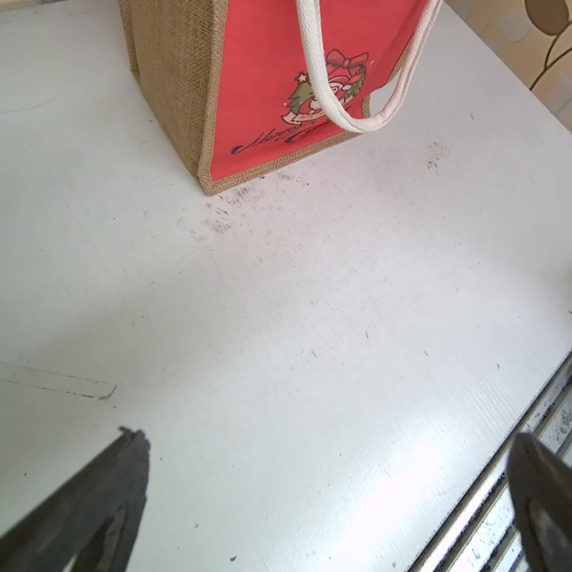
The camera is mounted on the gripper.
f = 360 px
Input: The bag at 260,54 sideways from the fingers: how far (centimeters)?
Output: left: 5.4
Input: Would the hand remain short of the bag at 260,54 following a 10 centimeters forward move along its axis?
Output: Yes
